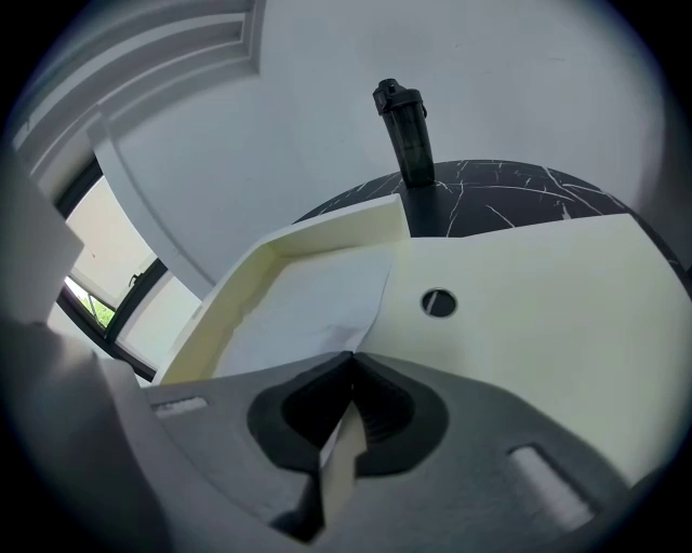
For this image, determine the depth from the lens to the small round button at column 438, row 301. approx. 12.1 centimetres
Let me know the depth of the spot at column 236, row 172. approx. 73.8 centimetres
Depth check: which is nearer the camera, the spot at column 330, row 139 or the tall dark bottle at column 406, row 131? the tall dark bottle at column 406, row 131
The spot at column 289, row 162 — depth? approx. 92.1 centimetres
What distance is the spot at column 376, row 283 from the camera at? approx. 15.2 centimetres
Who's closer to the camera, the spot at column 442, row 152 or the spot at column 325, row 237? the spot at column 325, row 237
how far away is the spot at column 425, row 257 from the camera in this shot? approx. 15.7 centimetres
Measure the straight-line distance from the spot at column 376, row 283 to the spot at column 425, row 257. approx. 5.8 centimetres
